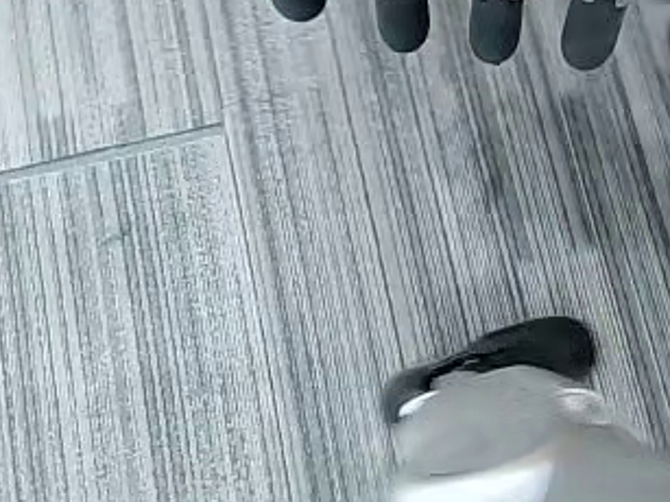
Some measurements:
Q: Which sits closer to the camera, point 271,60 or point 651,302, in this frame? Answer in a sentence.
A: Point 651,302 is nearer the lens.
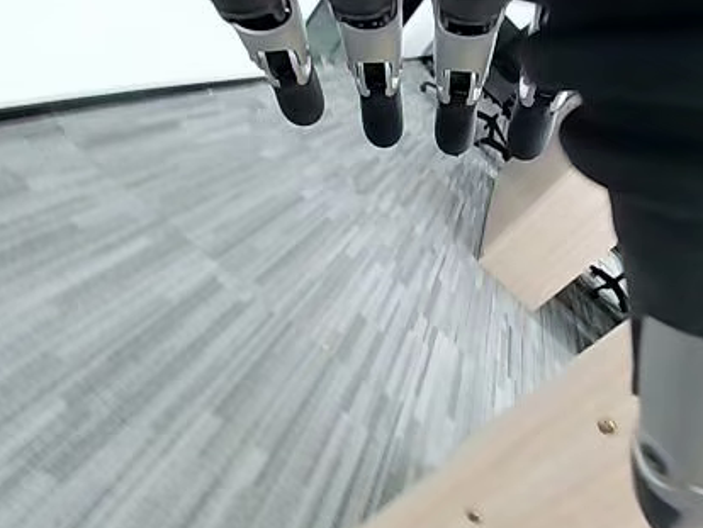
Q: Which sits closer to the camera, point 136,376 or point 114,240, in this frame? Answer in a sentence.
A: Point 136,376 is nearer the lens.
